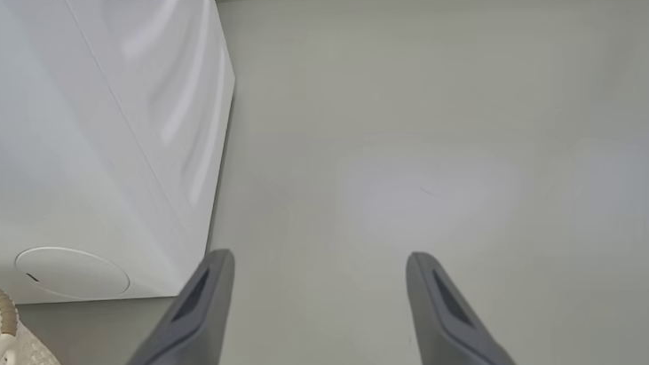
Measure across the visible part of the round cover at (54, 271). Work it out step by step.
Real span ≈ 10.8 cm
Edge pixels: (14, 264), (129, 284)
Span in pixels = √((129 - 14)² + (284 - 264)²) = 117 px
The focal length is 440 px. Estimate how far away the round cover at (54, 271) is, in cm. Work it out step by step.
Distance = focal length × real span / span in pixels = 440 × 10.8 / 117 = 40.6 cm
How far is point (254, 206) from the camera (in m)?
0.569
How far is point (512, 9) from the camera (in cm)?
81.1
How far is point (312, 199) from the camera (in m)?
0.563
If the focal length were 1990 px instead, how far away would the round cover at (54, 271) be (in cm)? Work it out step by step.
Distance = focal length × real span / span in pixels = 1990 × 10.8 / 117 = 183.7 cm
